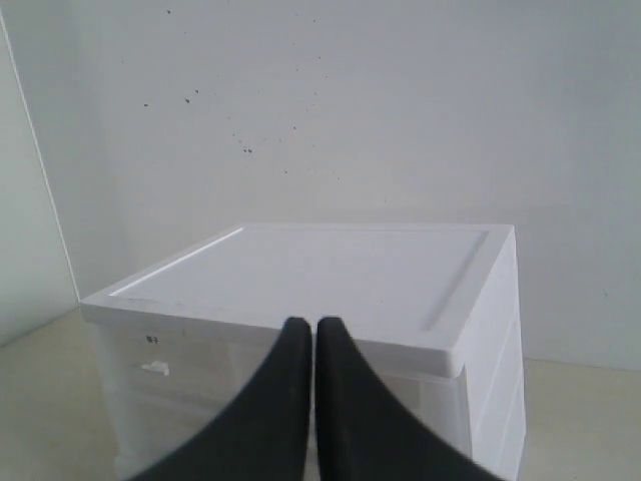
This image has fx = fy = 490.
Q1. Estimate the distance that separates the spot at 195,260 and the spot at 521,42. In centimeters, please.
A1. Straight line: 45.5cm.

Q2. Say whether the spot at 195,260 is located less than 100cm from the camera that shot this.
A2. yes

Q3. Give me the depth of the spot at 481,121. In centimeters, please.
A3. That's 63.3cm.

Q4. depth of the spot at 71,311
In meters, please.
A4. The camera is 1.127m from the spot at 71,311.

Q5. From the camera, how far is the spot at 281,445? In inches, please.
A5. The spot at 281,445 sits about 2.6in away.

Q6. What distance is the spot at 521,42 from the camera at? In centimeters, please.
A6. Estimated at 58.6cm.

